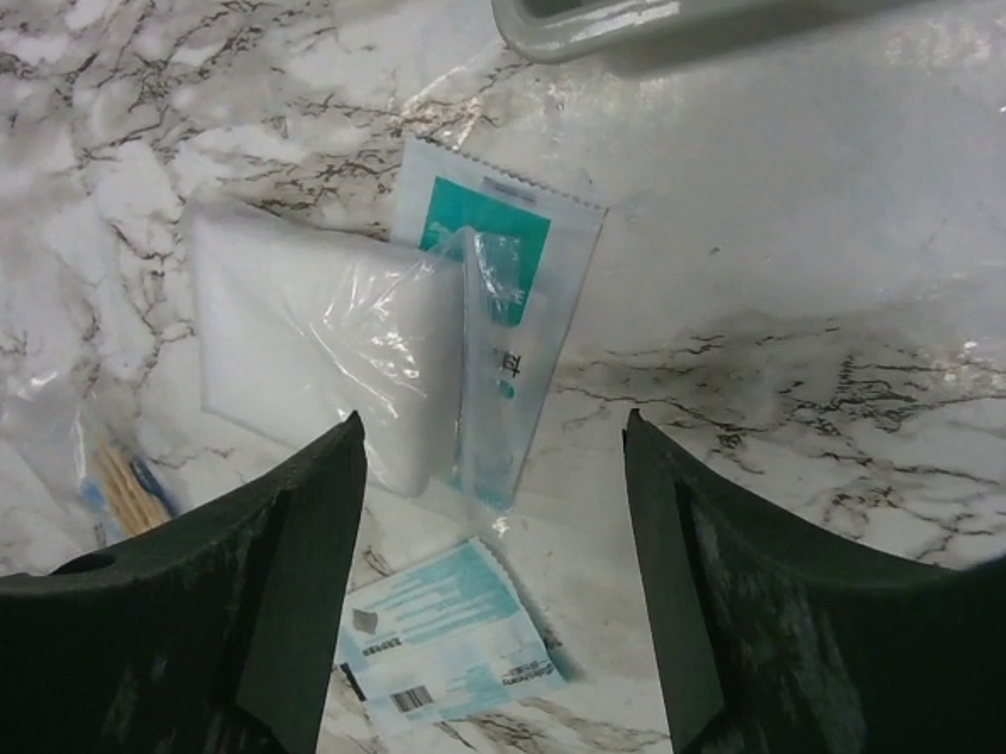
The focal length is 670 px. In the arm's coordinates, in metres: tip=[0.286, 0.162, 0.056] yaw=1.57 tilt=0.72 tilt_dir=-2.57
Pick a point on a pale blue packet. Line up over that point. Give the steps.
Pale blue packet: pixel (439, 643)
Where the gripper would land: (565, 382)
Offset right in the picture: about -0.049 m
Offset up in the picture: about -0.106 m
Picture right, in the arm's axes = (cos(yaw), sin(yaw)) = (cos(1.57), sin(1.57)) = (0.001, 1.000)
Picture up, in the arm's axes = (-sin(yaw), cos(yaw)) = (-1.000, 0.001)
Move = offset right * picture right + offset up * picture up = -0.049 * (0.001, 1.000) + (-0.106) * (-1.000, 0.001) = (0.106, -0.049) m
Target = tip + move = (0.286, 0.162) + (0.106, -0.049) = (0.392, 0.113) m
Length of the move = sqrt(0.106^2 + (-0.049)^2) = 0.117 m
Lined up before the move (within 0.02 m)? 0.117 >= 0.02, so no
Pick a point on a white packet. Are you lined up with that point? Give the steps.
White packet: pixel (525, 263)
Where the gripper would land: (565, 382)
Offset right in the picture: about -0.010 m
Offset up in the picture: about 0.033 m
Picture right, in the arm's axes = (cos(yaw), sin(yaw)) = (cos(1.57), sin(1.57)) = (0.001, 1.000)
Picture up, in the arm's axes = (-sin(yaw), cos(yaw)) = (-1.000, 0.001)
Move = offset right * picture right + offset up * picture up = -0.010 * (0.001, 1.000) + 0.033 * (-1.000, 0.001) = (-0.033, -0.010) m
Target = tip + move = (0.286, 0.162) + (-0.033, -0.010) = (0.253, 0.152) m
Length of the move = sqrt((-0.033)^2 + (-0.010)^2) = 0.034 m
Lined up (within 0.02 m)? 0.034 >= 0.02, so no
